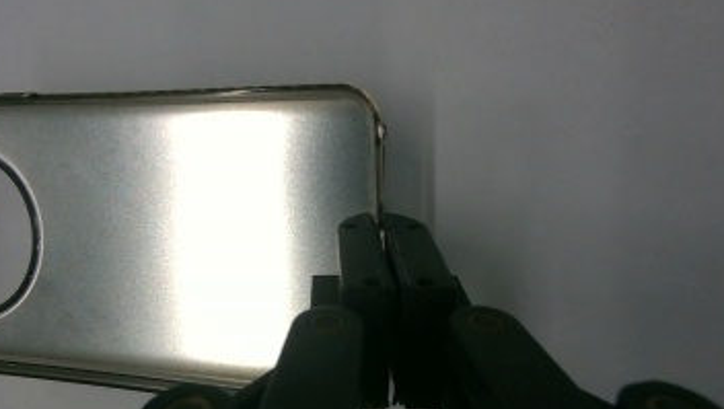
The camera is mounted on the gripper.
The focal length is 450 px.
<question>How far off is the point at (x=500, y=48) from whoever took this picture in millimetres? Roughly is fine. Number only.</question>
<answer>120</answer>
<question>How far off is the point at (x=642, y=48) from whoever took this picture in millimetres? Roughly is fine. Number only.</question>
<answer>110</answer>
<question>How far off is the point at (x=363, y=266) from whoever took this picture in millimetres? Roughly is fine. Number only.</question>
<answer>81</answer>
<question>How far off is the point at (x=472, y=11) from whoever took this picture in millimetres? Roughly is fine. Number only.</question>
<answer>123</answer>
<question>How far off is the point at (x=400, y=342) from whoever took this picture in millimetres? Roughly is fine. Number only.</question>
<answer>74</answer>
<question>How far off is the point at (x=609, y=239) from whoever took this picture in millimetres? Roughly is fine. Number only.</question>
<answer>112</answer>
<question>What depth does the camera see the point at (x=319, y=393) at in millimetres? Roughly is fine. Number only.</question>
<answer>53</answer>
